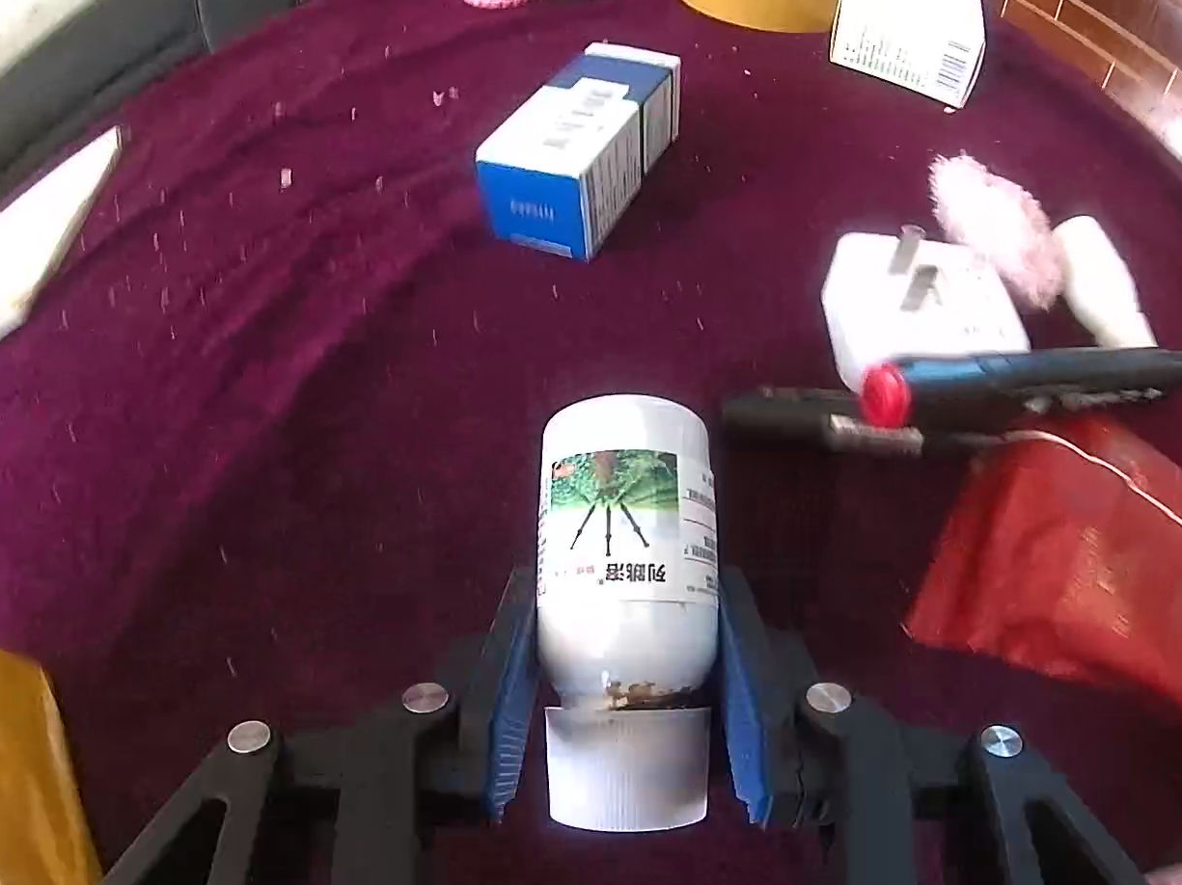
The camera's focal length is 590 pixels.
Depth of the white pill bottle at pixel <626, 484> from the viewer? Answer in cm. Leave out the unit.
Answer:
10.1
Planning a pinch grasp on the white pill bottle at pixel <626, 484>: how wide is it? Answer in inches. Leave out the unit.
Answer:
1.2
